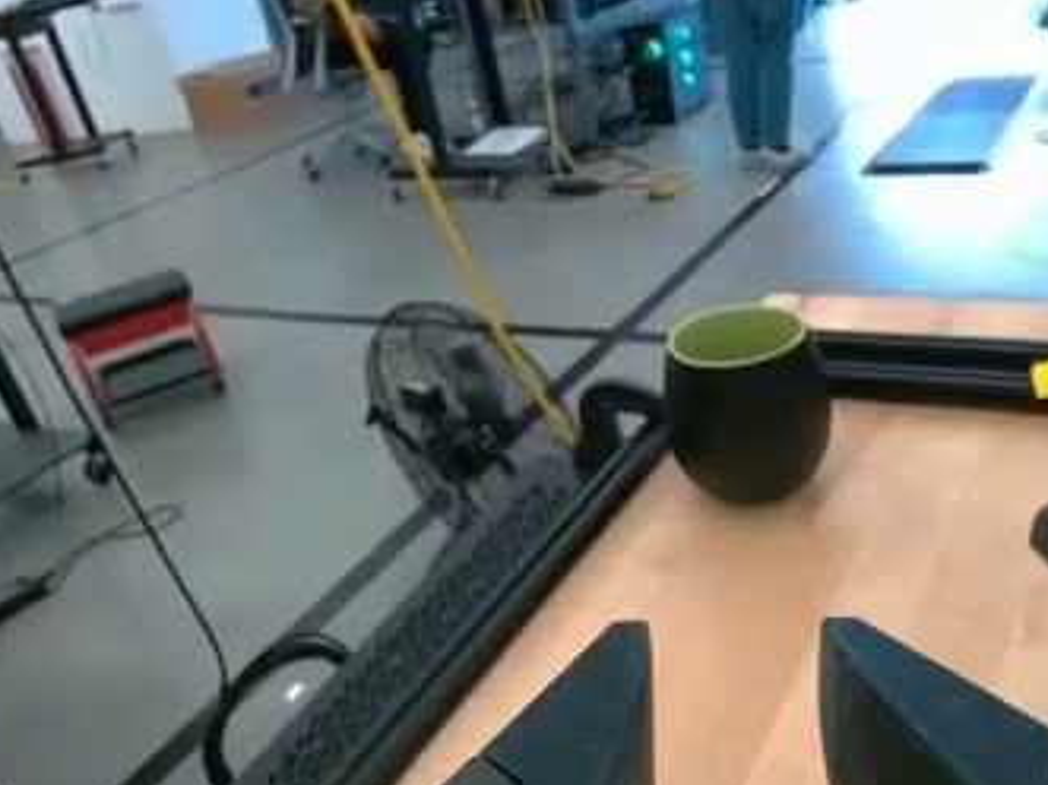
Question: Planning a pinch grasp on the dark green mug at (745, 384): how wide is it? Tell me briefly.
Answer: Around 9.5 centimetres across.

